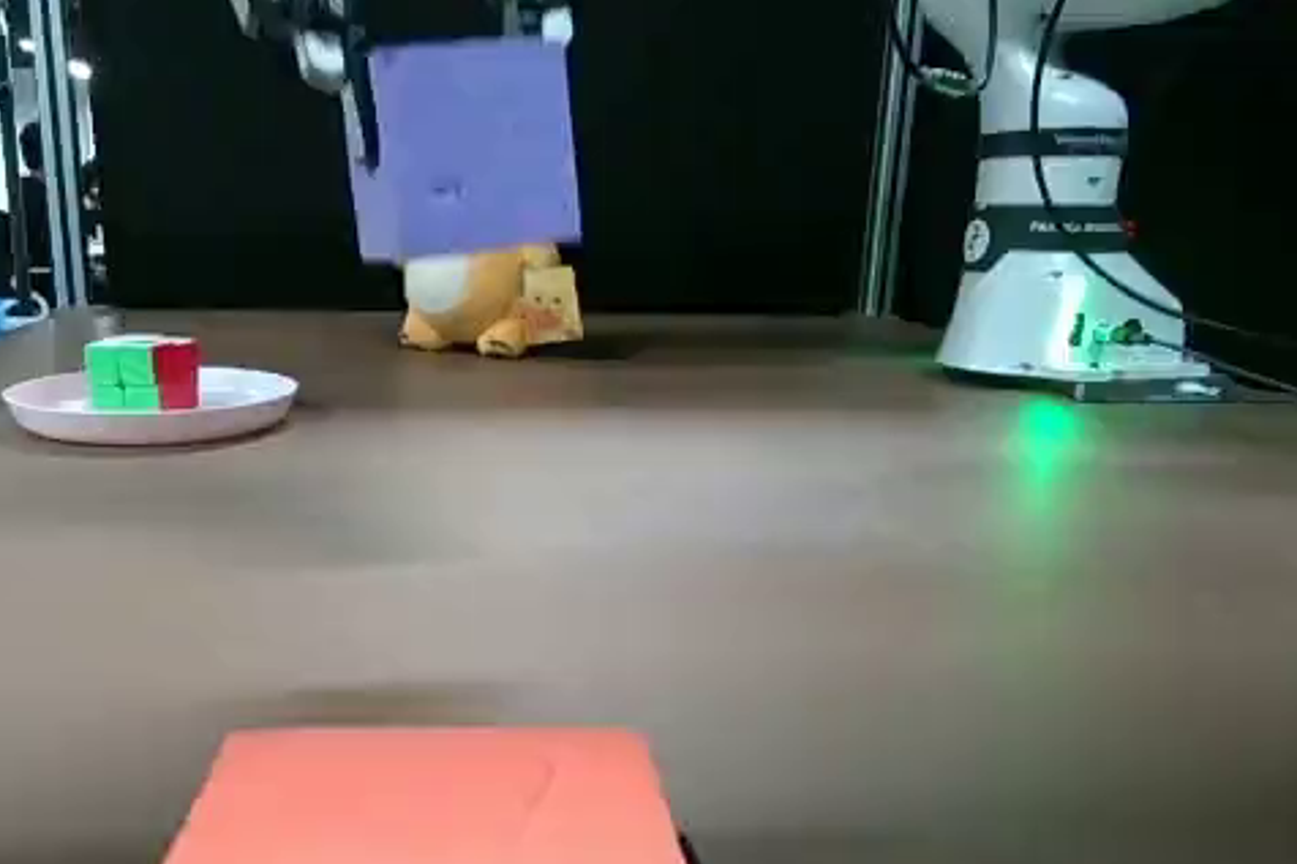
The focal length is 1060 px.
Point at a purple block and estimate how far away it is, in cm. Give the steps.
Position in the image: (472, 143)
Endpoints: (450, 41), (470, 252)
Span in the image = √((470 - 450)² + (252 - 41)²) = 212 px
Real span ≈ 7.7 cm
Distance from the camera = focal length · real span / span in the image = 1060 · 7.7 / 212 = 38.5 cm
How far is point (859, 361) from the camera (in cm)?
104.6
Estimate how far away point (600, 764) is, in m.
0.136
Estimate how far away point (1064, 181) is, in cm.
84.7
